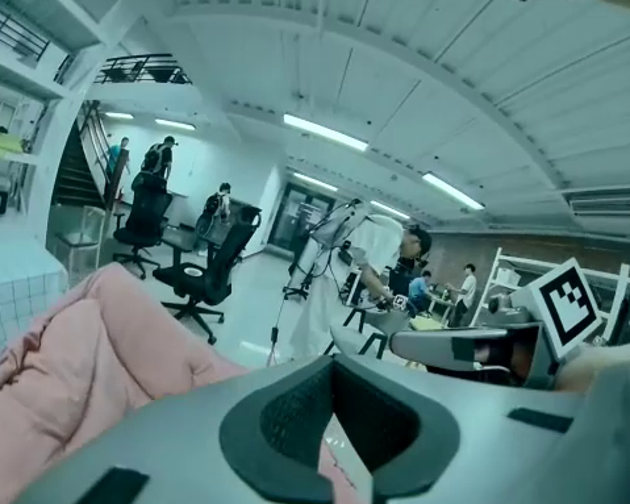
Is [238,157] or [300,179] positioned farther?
[300,179]

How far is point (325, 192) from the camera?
489.5 centimetres

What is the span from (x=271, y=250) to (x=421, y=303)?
3804mm

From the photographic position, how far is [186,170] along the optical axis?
3.84 m

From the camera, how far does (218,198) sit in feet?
11.51

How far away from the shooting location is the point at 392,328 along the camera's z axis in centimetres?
127.7

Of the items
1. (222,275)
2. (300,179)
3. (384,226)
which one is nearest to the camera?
(384,226)

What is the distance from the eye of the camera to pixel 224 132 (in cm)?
390.8

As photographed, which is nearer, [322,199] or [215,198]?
[215,198]

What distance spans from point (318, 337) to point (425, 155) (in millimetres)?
3146

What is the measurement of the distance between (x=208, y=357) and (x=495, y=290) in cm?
411.3

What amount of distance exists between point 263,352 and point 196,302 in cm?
72.2

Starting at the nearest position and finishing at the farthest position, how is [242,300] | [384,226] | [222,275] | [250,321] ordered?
[384,226] < [222,275] < [250,321] < [242,300]

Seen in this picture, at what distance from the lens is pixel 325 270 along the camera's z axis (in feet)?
4.30

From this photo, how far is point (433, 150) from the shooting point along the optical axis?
2.54 metres

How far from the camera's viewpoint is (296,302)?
315.1 centimetres

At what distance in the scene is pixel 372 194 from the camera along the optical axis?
188.22 inches

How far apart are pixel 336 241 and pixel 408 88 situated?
192.1cm

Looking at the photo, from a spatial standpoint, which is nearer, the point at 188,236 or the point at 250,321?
the point at 250,321

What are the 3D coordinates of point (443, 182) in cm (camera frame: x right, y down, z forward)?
(201.9, -113.6, 269.3)

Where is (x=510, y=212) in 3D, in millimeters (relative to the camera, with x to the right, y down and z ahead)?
(3956, -869, 2931)

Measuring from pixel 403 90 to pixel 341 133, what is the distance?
0.96 metres

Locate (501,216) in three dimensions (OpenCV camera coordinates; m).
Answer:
(4.107, -0.851, 3.306)
